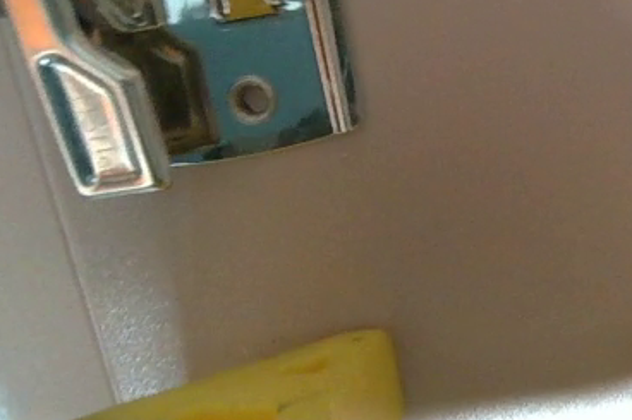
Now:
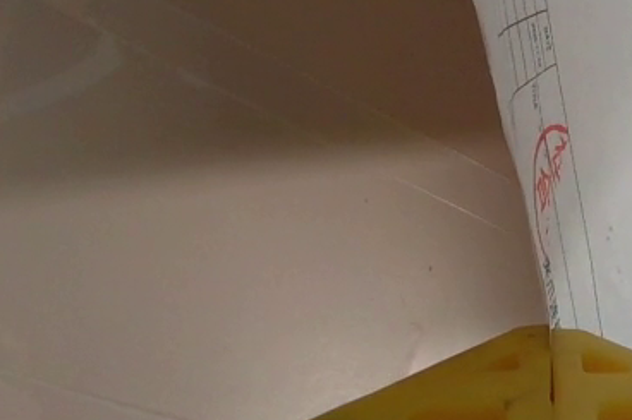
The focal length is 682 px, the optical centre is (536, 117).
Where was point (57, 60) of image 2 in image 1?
out of view
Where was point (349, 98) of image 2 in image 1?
out of view
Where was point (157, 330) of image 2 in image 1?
out of view
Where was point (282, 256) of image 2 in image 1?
out of view
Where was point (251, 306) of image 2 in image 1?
out of view
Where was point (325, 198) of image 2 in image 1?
out of view
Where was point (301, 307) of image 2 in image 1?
out of view
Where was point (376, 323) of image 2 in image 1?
out of view
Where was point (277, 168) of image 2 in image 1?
out of view
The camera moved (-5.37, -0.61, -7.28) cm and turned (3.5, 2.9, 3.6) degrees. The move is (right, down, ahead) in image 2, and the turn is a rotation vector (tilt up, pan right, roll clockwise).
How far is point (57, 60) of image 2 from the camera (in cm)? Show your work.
Match in image 1: out of view, so can't triangulate
Estimated depth ≈ 12.5 cm
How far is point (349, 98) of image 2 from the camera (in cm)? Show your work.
Match in image 1: out of view, so can't triangulate
Estimated depth ≈ 13.7 cm
